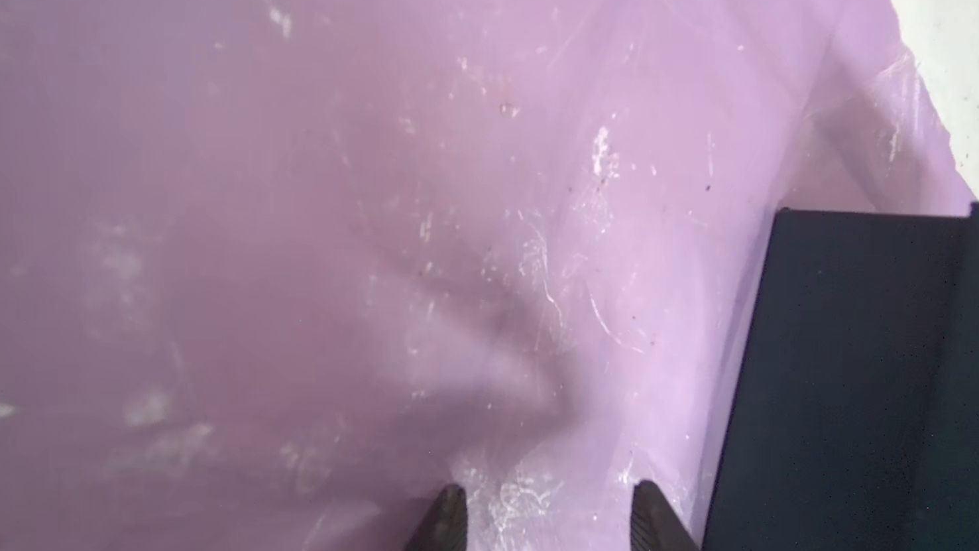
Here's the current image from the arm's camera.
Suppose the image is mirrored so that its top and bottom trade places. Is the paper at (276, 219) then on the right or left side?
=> Left.
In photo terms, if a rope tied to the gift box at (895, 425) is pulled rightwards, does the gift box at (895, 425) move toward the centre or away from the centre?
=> Away from the centre.
